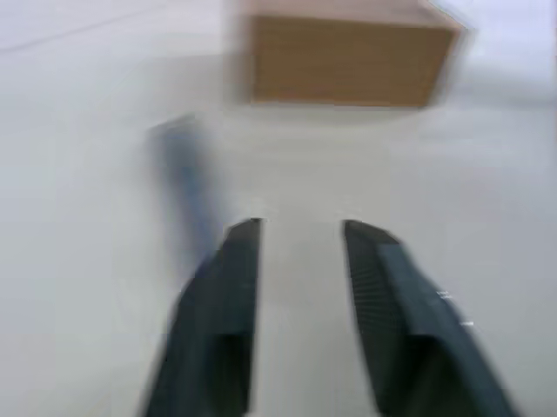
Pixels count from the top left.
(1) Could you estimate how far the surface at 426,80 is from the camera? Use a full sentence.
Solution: The estimated depth of the surface at 426,80 from the camera is 0.238 metres.
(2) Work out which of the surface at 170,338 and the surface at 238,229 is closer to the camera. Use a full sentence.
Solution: Of the surface at 170,338 and the surface at 238,229, nearest the camera position is the surface at 170,338.
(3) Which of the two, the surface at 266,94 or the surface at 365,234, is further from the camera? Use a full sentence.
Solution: Between the surface at 266,94 and the surface at 365,234, the more distant from the lens is the surface at 266,94.
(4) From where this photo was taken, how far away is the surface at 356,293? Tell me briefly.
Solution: The surface at 356,293 is at a depth of 0.087 metres.
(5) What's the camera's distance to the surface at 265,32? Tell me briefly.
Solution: The depth of the surface at 265,32 is 0.217 metres.
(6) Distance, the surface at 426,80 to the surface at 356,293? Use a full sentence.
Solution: Measured in 3D, the distance from the surface at 426,80 to the surface at 356,293 is 0.206 metres.
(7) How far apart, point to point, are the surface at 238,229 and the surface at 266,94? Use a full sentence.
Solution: As the crow flies, the surface at 238,229 to the surface at 266,94 is 0.181 metres.
